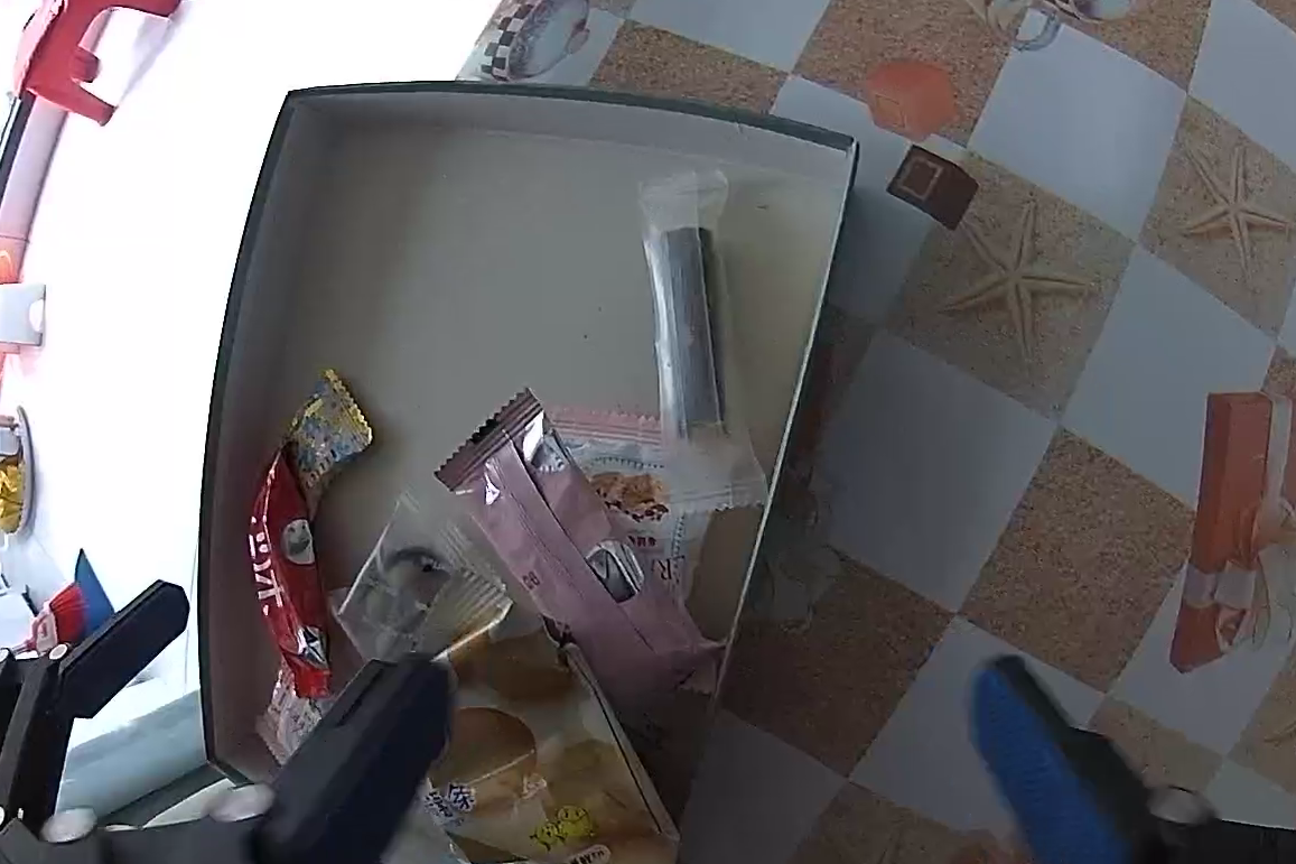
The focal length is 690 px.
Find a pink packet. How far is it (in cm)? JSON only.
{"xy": [519, 483], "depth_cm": 18.8}
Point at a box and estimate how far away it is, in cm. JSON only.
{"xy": [437, 240], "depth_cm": 22.0}
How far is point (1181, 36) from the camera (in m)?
0.166
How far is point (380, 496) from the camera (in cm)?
23.1
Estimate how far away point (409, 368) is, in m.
0.225
